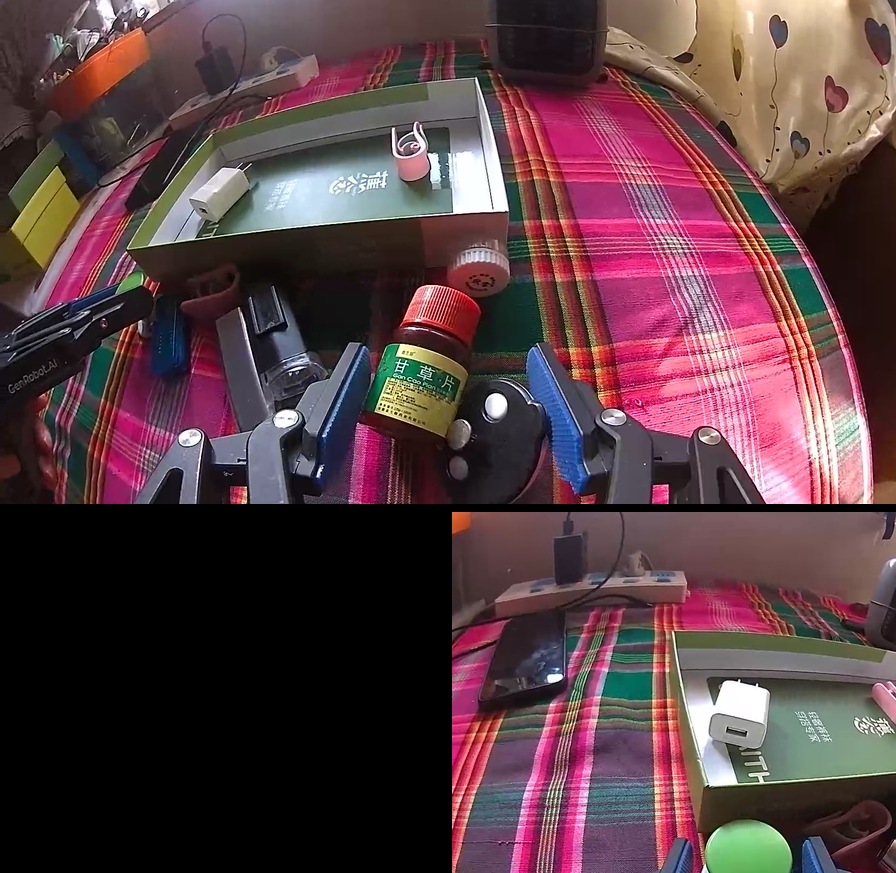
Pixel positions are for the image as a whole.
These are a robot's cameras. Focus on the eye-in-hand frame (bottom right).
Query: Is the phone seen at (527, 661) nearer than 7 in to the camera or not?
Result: No.
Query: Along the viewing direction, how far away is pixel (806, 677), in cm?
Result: About 25.7 cm.
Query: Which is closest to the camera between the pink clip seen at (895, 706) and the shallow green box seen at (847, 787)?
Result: The shallow green box, I think.
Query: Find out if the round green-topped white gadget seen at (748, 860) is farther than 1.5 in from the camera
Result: Yes.
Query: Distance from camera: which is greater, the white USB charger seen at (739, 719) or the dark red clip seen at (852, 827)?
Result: The white USB charger is the farther one.
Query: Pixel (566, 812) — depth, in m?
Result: 0.147 m.
